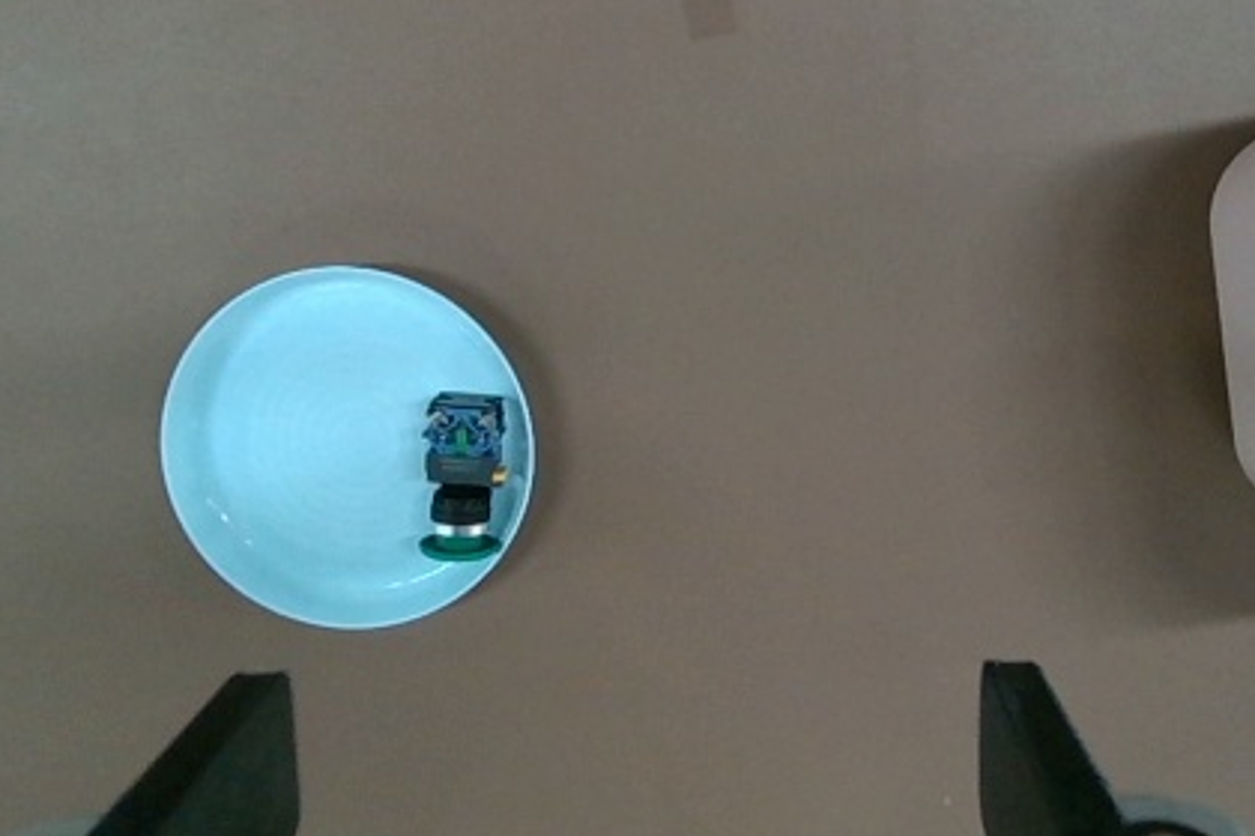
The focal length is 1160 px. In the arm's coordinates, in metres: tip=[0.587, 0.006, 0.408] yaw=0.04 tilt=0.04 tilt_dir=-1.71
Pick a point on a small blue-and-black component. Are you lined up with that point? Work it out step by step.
Small blue-and-black component: at (464, 473)
Spot straight below the gripper: (704, 265)
Offset right in the image ≈ -0.117 m
Offset up in the image ≈ -0.094 m
Image right, in the arm's axes = (cos(yaw), sin(yaw)) = (cos(0.04), sin(0.04)) = (0.999, 0.040)
Image up, in the arm's axes = (-sin(yaw), cos(yaw)) = (-0.040, 0.999)
Move = offset right · image right + offset up · image up = -0.117 · (0.999, 0.040) + (-0.094) · (-0.040, 0.999) = (-0.113, -0.099) m
New position = tip + move = (0.587, 0.006) + (-0.113, -0.099) = (0.474, -0.093) m
Distance to move = √((-0.113)² + (-0.099)²) = 0.150 m
Lined up (within 0.02 m)? 0.150 ≥ 0.02, so no
